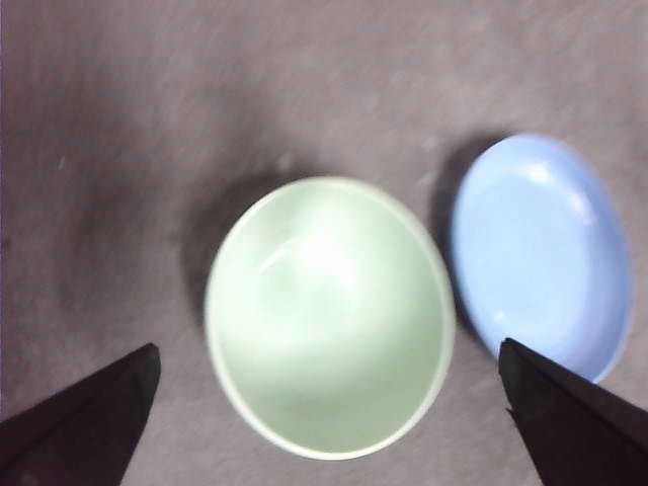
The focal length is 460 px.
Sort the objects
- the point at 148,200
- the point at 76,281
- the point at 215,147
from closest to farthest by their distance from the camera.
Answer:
1. the point at 76,281
2. the point at 148,200
3. the point at 215,147

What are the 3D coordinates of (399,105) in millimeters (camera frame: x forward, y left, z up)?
(343, -51, 103)

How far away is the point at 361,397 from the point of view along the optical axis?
0.259 m

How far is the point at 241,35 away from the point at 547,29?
323 mm

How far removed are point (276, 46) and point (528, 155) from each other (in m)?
0.219

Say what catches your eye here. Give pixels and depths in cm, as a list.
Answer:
- whole bowl [329,317]: 28.1 cm
- plate [544,256]: 38.5 cm

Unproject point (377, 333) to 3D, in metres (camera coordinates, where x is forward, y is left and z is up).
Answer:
(0.282, -0.028, -0.055)

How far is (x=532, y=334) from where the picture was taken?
1.180 feet

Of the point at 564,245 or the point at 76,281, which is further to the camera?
the point at 564,245

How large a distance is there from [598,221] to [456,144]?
6.14 inches

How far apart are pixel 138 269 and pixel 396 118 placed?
0.681 ft

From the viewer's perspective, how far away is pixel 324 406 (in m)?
0.253

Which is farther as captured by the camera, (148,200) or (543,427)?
(148,200)

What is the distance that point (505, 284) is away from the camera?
1.167ft

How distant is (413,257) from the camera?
0.273m

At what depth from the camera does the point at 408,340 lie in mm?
274

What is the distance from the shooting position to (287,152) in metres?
0.292

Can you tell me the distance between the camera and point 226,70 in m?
0.283
